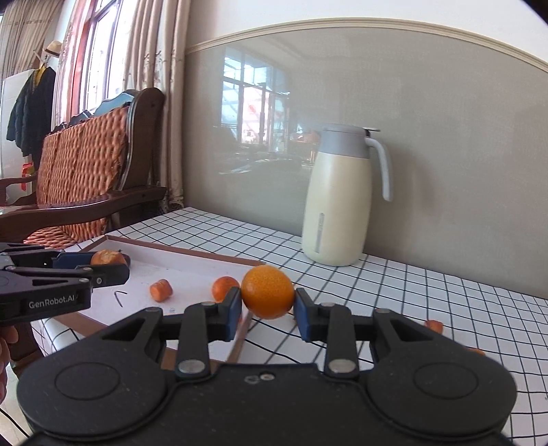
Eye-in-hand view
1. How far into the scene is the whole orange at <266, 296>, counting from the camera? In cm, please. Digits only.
13.3
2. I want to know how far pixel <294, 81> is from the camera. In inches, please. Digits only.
22.5
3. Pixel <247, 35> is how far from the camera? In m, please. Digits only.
0.586
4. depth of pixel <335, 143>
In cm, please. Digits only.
44.0
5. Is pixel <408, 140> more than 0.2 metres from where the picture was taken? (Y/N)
Y.
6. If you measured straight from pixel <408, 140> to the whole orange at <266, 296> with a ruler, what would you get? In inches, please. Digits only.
20.5
